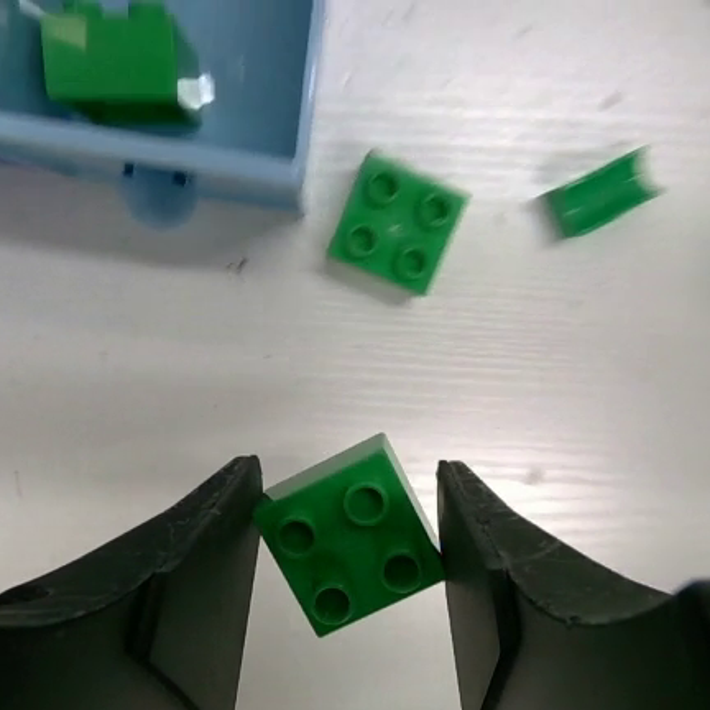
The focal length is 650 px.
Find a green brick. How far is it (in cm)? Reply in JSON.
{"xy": [344, 526], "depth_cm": 13.1}
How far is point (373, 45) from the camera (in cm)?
19.1
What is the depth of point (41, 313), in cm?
19.7
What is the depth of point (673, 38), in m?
0.20
